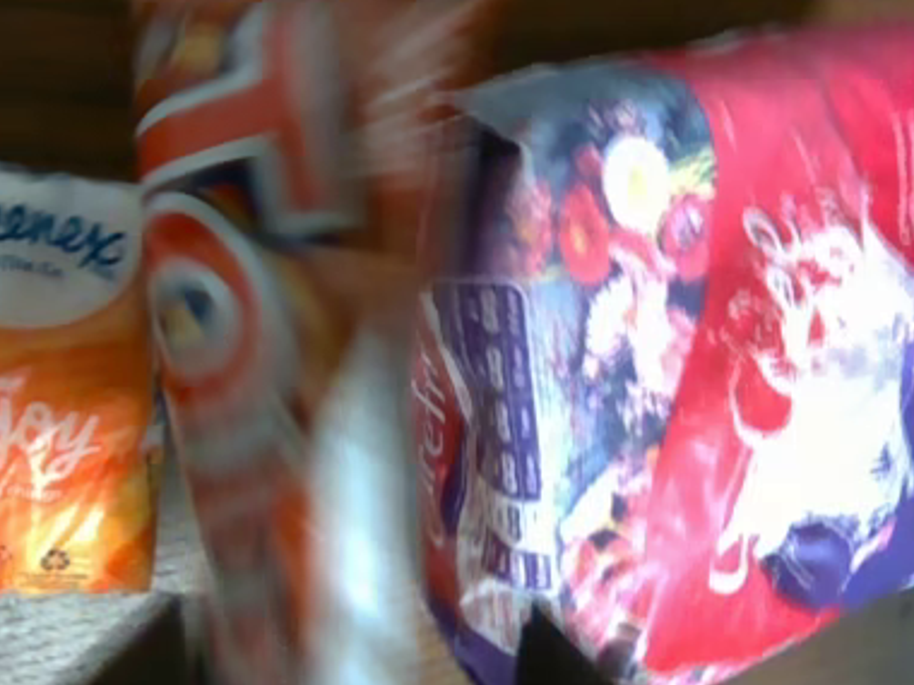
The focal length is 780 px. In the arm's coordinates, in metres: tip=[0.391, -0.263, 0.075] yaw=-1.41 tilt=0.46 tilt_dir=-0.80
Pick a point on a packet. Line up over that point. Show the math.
Packet: pixel (6, 453)
Going straight down, the gripper lands at: (200, 442)
Gap right in the picture ≈ -0.038 m
Gap up in the picture ≈ 0.011 m
Picture right, in the arm's axes = (cos(yaw), sin(yaw)) = (cos(-1.41), sin(-1.41)) = (0.160, -0.987)
Picture up, in the arm's axes = (-sin(yaw), cos(yaw)) = (0.987, 0.160)
Move = gap right · picture right + gap up · picture up = -0.038 · (0.160, -0.987) + 0.011 · (0.987, 0.160) = (0.005, 0.039) m
Goal = tip + move = (0.391, -0.263) + (0.005, 0.039) = (0.396, -0.224) m
Length of the move = √(0.005² + 0.039²) = 0.039 m
Lined up to begin with (within 0.02 m)? 0.039 ≥ 0.02, so no
